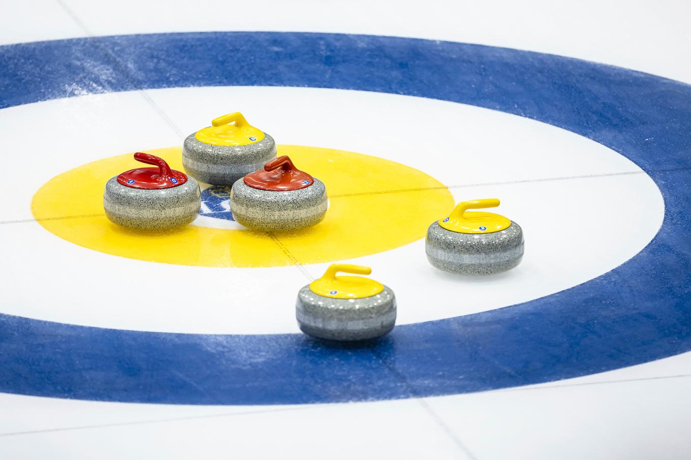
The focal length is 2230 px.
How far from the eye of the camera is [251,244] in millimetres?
14406

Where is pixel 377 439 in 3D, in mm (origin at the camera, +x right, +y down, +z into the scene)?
(144, 935, 9969)

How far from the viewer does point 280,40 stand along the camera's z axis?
78.5 ft

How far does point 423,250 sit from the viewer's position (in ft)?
47.2

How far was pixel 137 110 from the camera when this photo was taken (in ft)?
67.9

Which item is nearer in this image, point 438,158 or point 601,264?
point 601,264

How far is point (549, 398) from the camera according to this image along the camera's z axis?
1065cm

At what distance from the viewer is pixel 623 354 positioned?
1155 cm

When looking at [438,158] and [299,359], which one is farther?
[438,158]

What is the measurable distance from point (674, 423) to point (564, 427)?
53cm

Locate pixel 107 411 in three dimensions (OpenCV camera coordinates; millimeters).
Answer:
(-1096, 834, 10281)

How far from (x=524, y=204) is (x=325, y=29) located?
913 centimetres

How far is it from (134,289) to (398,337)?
1.96 metres

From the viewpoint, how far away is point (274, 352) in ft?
37.5

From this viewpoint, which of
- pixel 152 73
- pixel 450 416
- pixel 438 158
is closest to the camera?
pixel 450 416

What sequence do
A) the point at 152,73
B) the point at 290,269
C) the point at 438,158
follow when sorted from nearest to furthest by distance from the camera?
the point at 290,269 < the point at 438,158 < the point at 152,73

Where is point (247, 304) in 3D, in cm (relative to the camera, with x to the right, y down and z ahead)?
(-56, 43, 1268)

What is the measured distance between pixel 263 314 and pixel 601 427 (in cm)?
283

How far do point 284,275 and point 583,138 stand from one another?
662 cm

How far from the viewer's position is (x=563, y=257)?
1420 centimetres

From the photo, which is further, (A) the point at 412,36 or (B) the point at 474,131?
(A) the point at 412,36

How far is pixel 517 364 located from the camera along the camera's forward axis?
37.0ft

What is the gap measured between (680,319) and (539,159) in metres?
6.09
